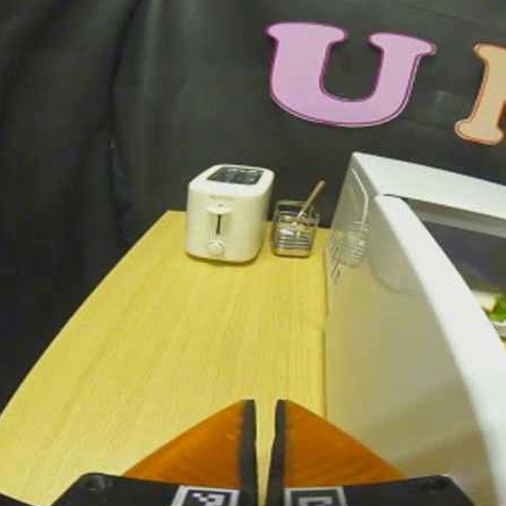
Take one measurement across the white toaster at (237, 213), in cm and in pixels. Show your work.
Physical size ≈ 14.0 cm
Endpoints: (186, 207), (267, 217)
Size in the image = √((267 − 186)² + (217 − 207)²) = 82 px
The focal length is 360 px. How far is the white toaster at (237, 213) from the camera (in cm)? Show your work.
Distance from the camera = focal length × physical size / size in the image = 360 × 14.0 / 82 = 61.5 cm
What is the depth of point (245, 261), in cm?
66.8
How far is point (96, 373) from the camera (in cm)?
38.8
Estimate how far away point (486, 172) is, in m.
0.701
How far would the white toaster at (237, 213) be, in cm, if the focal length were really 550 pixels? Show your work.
Distance from the camera = focal length × physical size / size in the image = 550 × 14.0 / 82 = 93.9 cm
